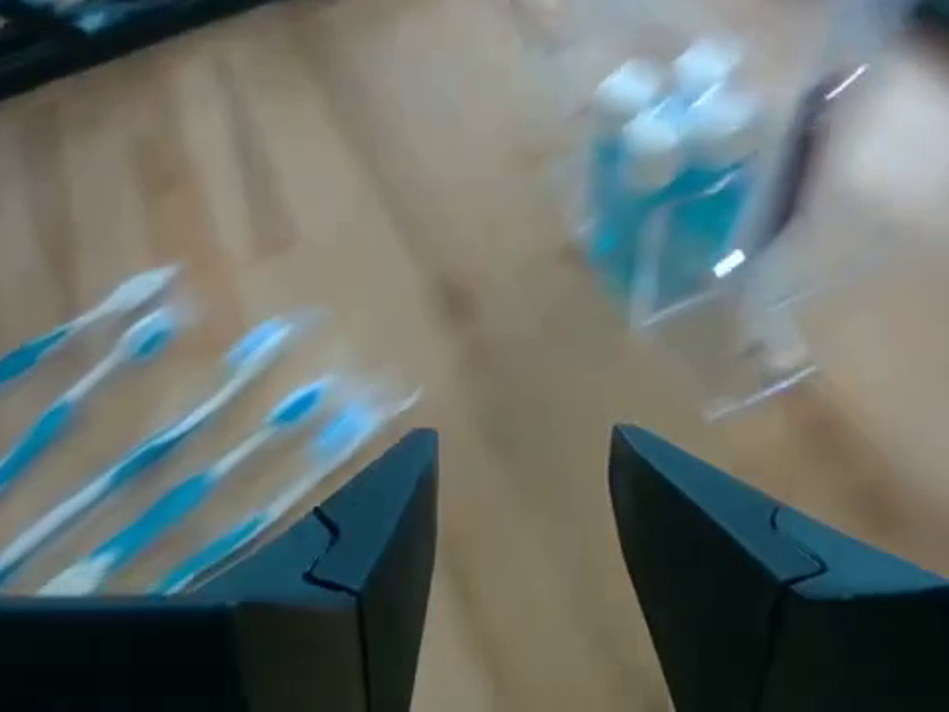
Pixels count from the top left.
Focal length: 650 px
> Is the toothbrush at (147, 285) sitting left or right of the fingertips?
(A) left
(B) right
A
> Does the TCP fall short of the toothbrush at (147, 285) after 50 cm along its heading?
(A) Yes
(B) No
B
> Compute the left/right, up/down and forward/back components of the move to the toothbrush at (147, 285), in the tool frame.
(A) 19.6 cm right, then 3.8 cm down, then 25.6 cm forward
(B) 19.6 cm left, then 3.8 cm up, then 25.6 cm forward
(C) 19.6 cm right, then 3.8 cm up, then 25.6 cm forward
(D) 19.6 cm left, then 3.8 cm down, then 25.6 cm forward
D
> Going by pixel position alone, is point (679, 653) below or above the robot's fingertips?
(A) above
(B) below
B
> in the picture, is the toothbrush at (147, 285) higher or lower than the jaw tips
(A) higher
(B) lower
A
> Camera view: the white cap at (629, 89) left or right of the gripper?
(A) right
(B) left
A
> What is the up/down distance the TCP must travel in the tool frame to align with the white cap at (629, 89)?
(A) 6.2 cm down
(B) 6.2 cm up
B
